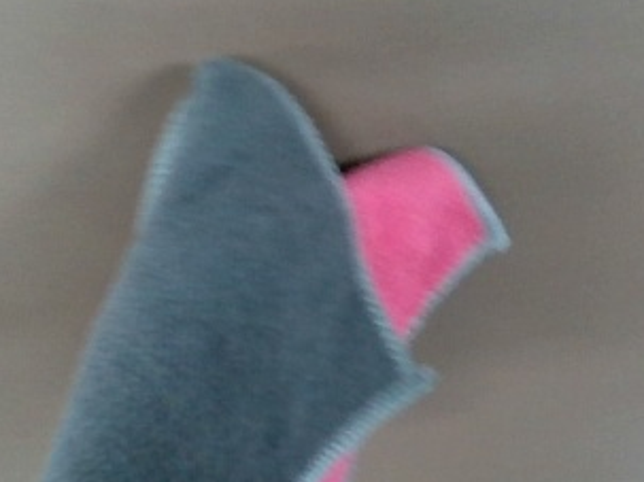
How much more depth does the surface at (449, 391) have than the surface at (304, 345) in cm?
10.9
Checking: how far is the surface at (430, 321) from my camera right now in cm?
30.5
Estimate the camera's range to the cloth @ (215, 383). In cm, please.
18.3
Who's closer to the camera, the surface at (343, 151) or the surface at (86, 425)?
surface at (86, 425)
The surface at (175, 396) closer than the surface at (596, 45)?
yep
